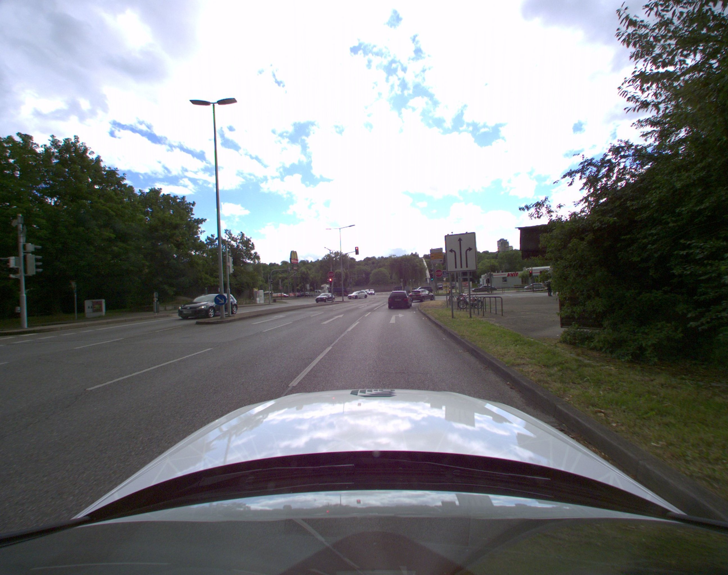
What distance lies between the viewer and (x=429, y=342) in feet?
24.5

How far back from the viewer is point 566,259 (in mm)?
5515

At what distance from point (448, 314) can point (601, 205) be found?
763 centimetres

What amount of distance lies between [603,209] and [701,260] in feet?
6.27

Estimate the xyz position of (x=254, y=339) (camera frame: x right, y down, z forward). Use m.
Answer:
(-3.61, 1.67, 8.60)

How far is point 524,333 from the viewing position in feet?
25.1

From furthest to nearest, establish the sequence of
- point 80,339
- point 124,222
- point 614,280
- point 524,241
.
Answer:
point 124,222 → point 80,339 → point 524,241 → point 614,280

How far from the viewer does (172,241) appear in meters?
27.7

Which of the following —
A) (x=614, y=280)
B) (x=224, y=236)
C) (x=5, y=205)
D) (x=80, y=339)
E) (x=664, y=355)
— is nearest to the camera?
(x=664, y=355)

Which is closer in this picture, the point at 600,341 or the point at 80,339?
the point at 600,341

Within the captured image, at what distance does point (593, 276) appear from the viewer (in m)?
5.28

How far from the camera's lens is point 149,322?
48.6 ft

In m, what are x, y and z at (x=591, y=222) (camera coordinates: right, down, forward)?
(4.55, -1.29, 5.57)

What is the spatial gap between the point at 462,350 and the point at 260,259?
39.1 meters

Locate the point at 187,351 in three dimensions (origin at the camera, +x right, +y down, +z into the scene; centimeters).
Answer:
(-472, 168, 709)

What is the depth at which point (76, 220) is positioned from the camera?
2254cm

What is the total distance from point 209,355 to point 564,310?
8.36 meters

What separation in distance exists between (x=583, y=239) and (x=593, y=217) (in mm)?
837

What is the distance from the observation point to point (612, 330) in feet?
16.5

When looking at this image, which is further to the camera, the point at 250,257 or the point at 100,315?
the point at 250,257

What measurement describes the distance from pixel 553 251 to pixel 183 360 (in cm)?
835

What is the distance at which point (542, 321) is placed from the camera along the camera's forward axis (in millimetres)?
9694
